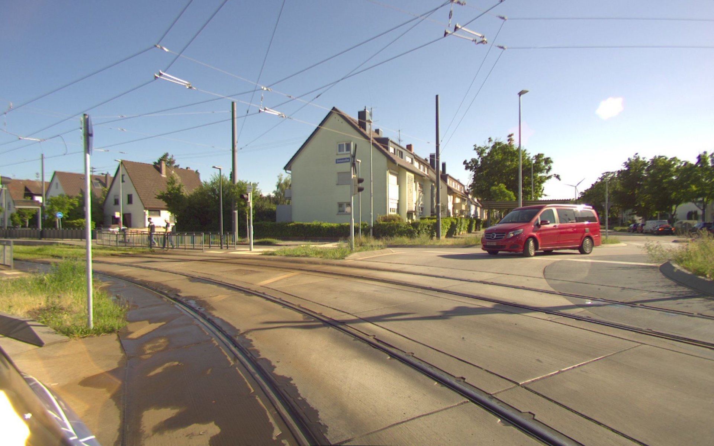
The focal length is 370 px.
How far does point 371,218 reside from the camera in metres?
33.5

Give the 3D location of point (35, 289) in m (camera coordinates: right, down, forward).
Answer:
(-6.17, 1.29, 7.25)

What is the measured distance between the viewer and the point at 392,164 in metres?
34.6

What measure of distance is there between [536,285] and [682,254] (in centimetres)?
453

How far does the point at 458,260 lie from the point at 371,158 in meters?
22.1

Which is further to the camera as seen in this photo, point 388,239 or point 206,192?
point 206,192

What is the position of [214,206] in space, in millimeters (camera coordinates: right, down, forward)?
(-12868, -1353, 34753)

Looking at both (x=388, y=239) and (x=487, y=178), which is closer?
(x=388, y=239)

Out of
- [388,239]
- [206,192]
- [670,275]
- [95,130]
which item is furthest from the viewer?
[206,192]

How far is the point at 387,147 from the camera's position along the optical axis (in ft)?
115

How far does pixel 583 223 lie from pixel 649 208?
73227 mm

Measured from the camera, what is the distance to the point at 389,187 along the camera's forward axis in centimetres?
3385

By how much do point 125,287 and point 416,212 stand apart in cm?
3028

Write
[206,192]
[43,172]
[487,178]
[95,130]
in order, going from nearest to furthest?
[95,130] < [206,192] < [487,178] < [43,172]

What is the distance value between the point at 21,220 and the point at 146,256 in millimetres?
56022

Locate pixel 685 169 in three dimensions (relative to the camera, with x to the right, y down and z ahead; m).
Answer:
(43.74, -6.66, 48.52)

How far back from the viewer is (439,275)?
9393 mm

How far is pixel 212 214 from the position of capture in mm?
36423

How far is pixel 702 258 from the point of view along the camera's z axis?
28.0 feet

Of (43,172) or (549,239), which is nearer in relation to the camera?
(549,239)

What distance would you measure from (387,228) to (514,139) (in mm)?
28322

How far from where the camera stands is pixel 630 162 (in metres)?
70.4

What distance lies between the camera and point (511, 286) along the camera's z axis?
8019 mm
